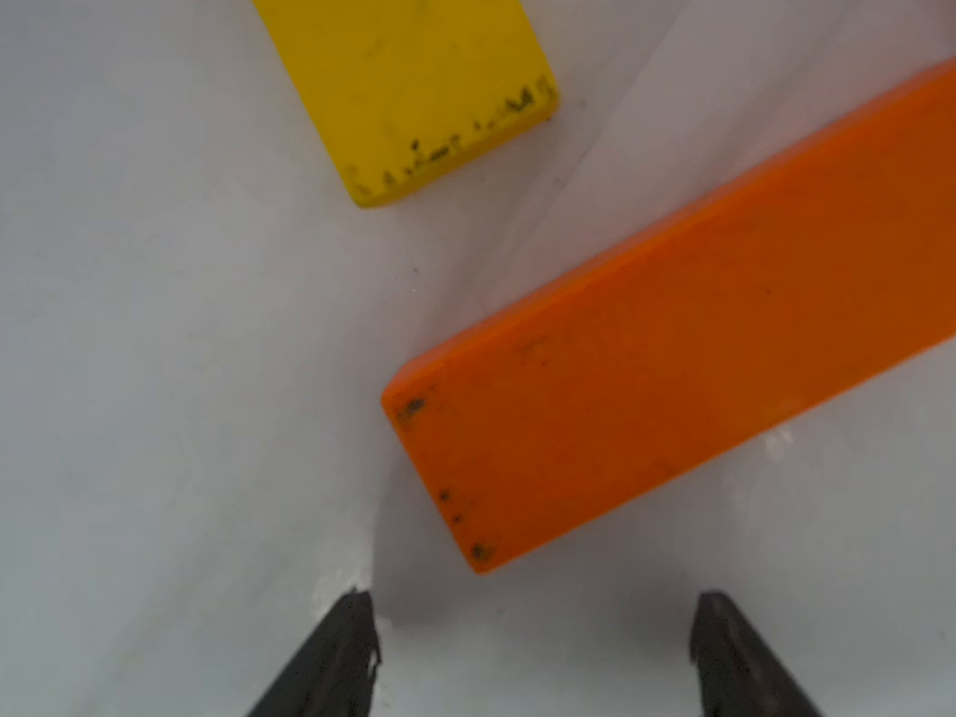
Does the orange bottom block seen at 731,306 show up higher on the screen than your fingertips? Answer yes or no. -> Yes.
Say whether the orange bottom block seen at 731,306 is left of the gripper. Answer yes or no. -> No
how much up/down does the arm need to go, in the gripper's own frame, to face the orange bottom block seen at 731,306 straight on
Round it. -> 5 cm up.
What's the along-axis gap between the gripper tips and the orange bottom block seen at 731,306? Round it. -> Looks like 1 cm.
